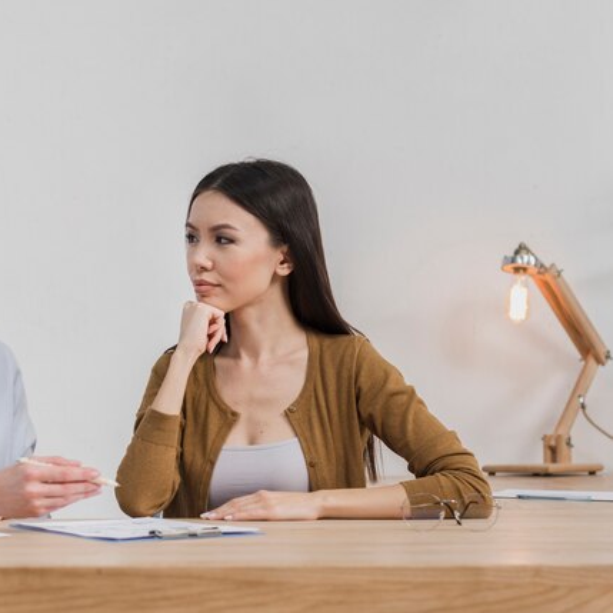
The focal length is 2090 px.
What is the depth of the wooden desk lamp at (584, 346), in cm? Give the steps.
Edges: (523, 242), (503, 474)
True size: about 39.7 cm
Size in pixels = sqrt((523 - 503)^2 + (474 - 242)^2) = 233 px
Depth = focal length * true size / size in pixels = 2090 * 39.7 / 233 = 356.1 cm
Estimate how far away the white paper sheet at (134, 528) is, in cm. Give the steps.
Edges: (36, 531), (250, 527)
True size: about 23.8 cm
Size in pixels = sqrt((250 - 36)^2 + (531 - 527)^2) = 214 px
Depth = focal length * true size / size in pixels = 2090 * 23.8 / 214 = 232.4 cm
